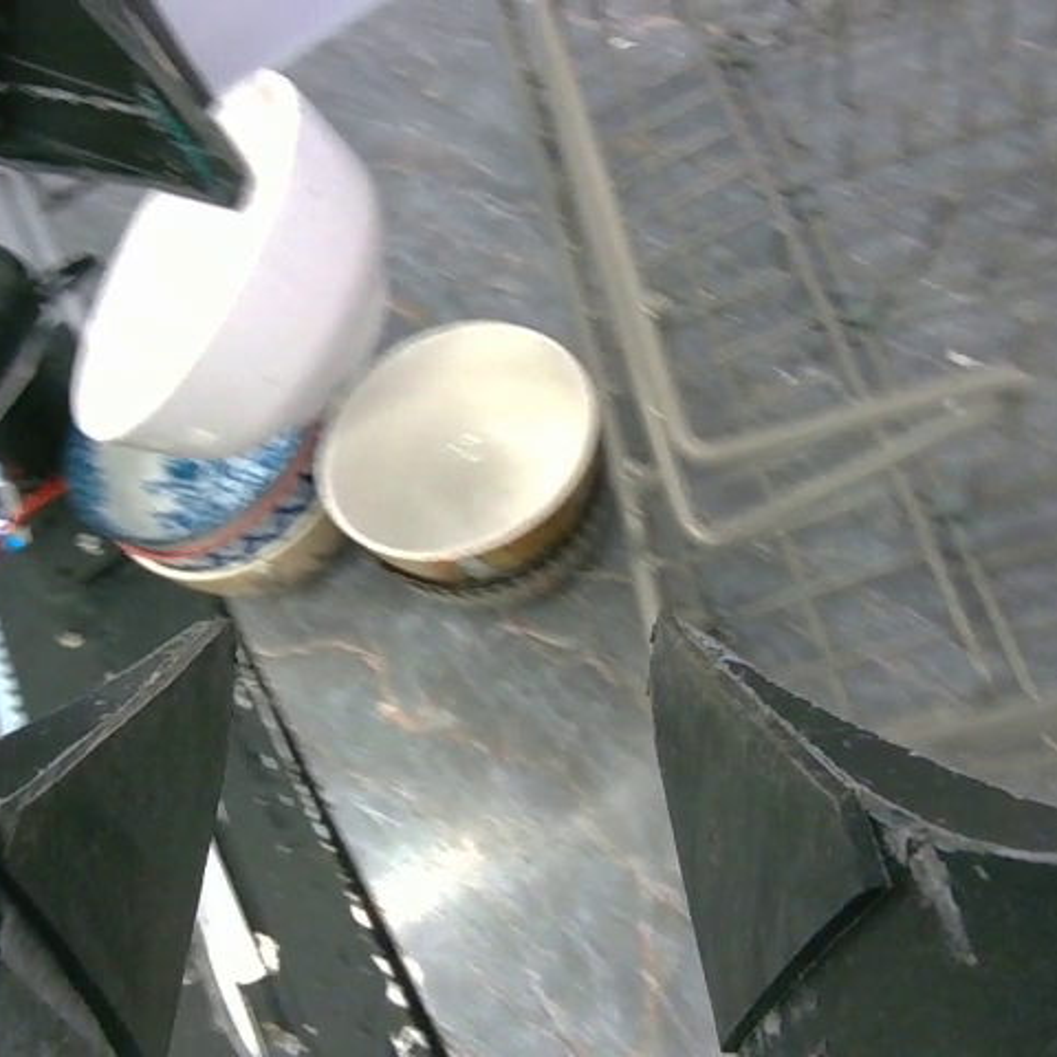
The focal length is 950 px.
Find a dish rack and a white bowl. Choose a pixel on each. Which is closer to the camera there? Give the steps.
Dish rack: pixel (1022, 551), depth ≈ 38.3 cm
White bowl: pixel (238, 309), depth ≈ 21.6 cm
Depths: 21.6 < 38.3
Closer: white bowl
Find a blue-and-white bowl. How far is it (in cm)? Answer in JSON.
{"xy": [155, 500], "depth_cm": 44.5}
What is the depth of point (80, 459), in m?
0.430
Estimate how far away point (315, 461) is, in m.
0.399
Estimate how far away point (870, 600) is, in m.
0.390
